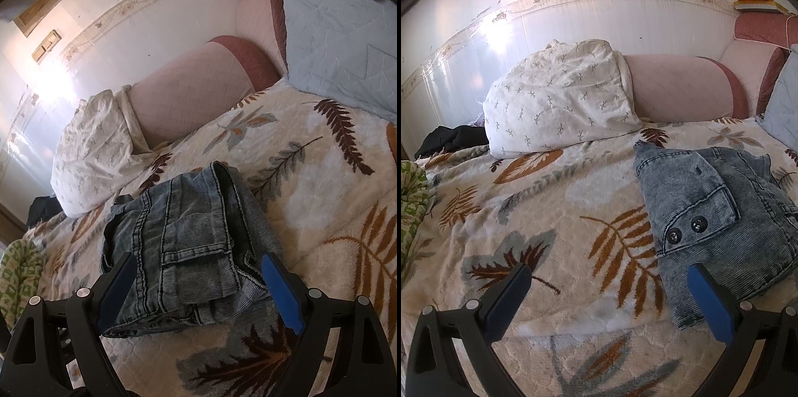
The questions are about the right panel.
- checking depth order, the pants near column 718, row 220 or the leaf-print blanket near column 556, row 214 nearer the camera?
- the pants
- Estimate the camera's range to the surface at column 710, row 167. Answer in m. Roughly is fine.
- About 0.15 m.
- Distance from camera: which is greater, the surface at column 745, row 283 or the surface at column 742, row 175?
- The surface at column 742, row 175, it's more distant.
- depth from camera for the surface at column 453, row 151
Answer in m. Roughly is fine.
- I'd estimate 0.44 m.
